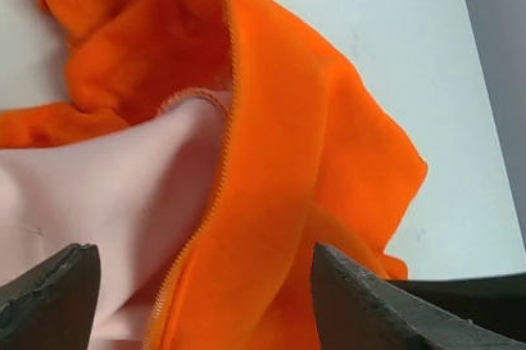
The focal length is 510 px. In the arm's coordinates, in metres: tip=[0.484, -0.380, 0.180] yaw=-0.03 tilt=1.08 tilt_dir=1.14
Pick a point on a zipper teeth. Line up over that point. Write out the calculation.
Zipper teeth: at (222, 176)
Going straight down, the gripper lands at: (41, 240)
Offset right in the image ≈ 0.047 m
Offset up in the image ≈ 0.030 m
Image right, in the arm's axes = (cos(yaw), sin(yaw)) = (cos(-0.03), sin(-0.03)) = (1.000, -0.030)
Image up, in the arm's axes = (-sin(yaw), cos(yaw)) = (0.030, 1.000)
Move = offset right × image right + offset up × image up = 0.047 × (1.000, -0.030) + 0.030 × (0.030, 1.000) = (0.048, 0.029) m
New position = tip + move = (0.484, -0.380) + (0.048, 0.029) = (0.532, -0.351) m
Length of the move = √(0.048² + 0.029²) = 0.056 m
Lined up already (within 0.02 m)? 0.056 ≥ 0.02, so no
